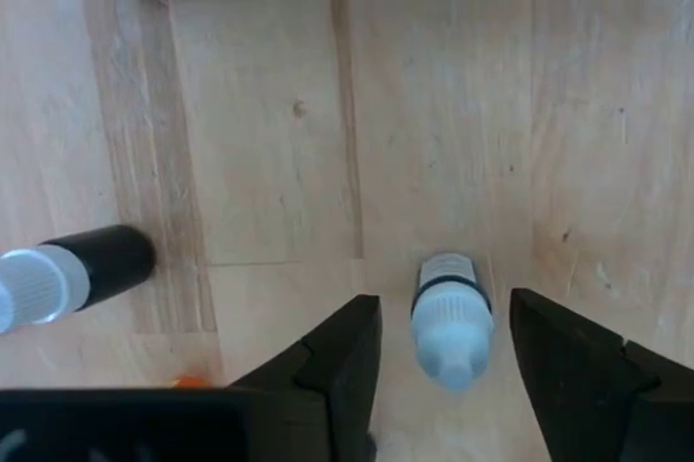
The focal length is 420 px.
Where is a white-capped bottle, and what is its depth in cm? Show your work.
Pixel: (450, 315)
Opposite edges: (410, 322), (492, 322)
Size in the image = 492 - 410 = 82 px
True size ≈ 1.8 cm
Depth = focal length · true size / size in the image = 420 · 1.8 / 82 = 9.2 cm
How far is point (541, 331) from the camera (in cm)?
8.7
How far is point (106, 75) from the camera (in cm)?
11.2
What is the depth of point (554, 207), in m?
0.11
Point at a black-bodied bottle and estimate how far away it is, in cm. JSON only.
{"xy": [71, 277], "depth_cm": 9.4}
